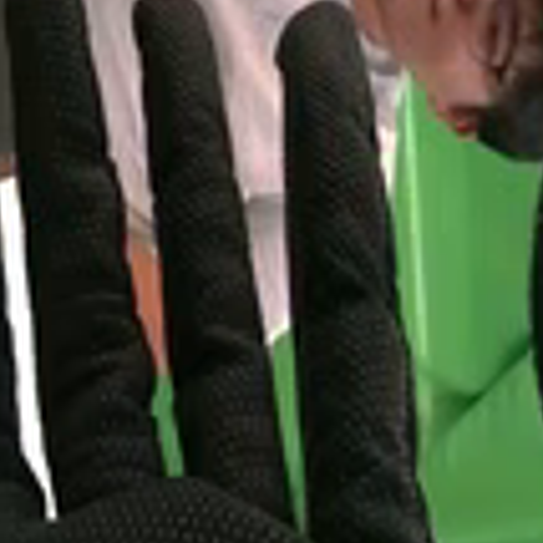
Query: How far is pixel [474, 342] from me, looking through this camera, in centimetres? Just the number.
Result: 145.9
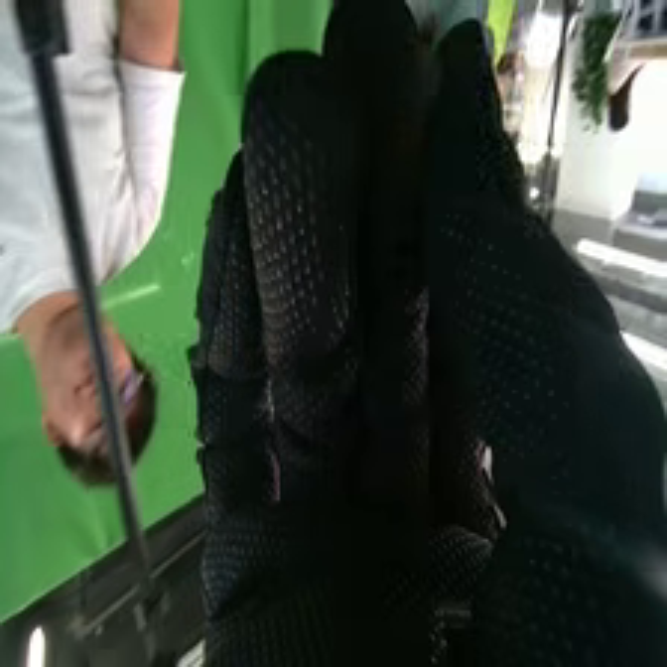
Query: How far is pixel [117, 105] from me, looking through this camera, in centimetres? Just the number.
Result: 64.7
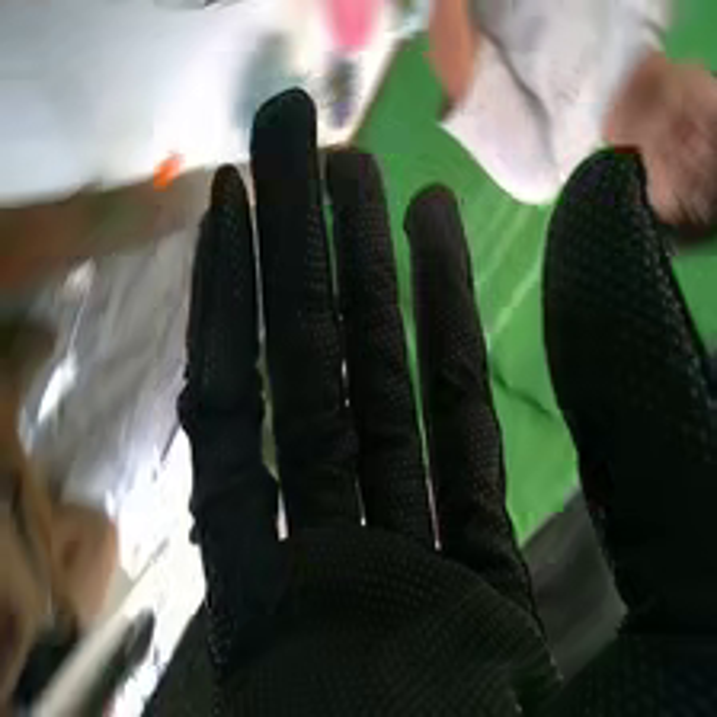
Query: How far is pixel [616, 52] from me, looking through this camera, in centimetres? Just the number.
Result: 72.3
